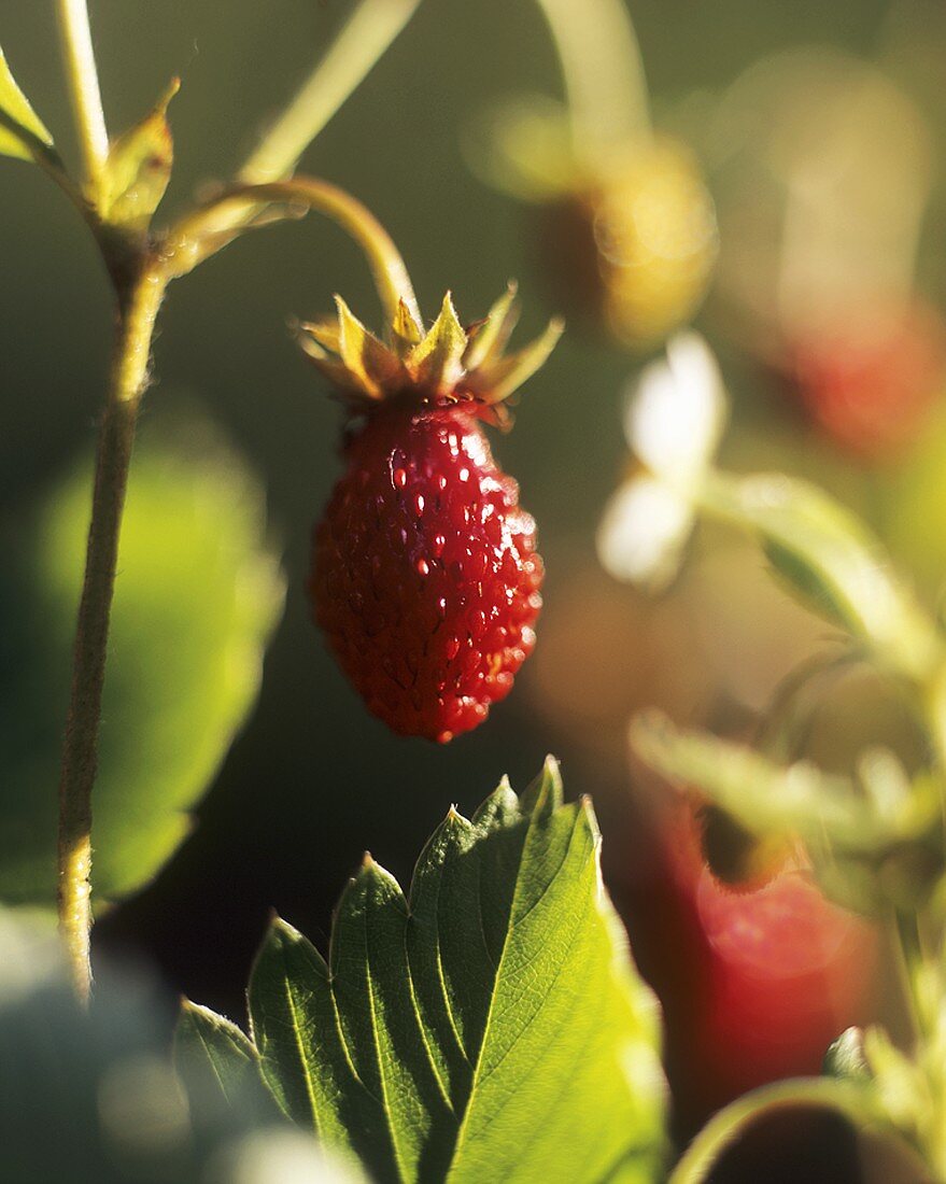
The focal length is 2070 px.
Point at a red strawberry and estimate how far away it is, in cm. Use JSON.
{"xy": [426, 522], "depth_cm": 9.8}
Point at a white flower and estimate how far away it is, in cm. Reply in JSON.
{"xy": [666, 462], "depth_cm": 10.8}
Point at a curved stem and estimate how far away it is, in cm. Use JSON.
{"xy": [99, 619], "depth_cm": 8.1}
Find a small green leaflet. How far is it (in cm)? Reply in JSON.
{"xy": [140, 168], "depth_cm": 8.5}
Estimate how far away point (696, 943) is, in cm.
14.3
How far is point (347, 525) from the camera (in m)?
0.099
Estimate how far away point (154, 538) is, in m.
0.121
